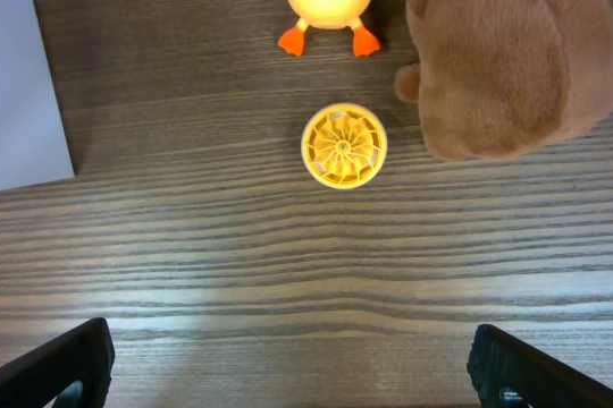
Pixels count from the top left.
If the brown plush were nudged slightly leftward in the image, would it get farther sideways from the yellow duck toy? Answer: No.
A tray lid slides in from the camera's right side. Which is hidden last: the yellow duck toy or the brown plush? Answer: The yellow duck toy.
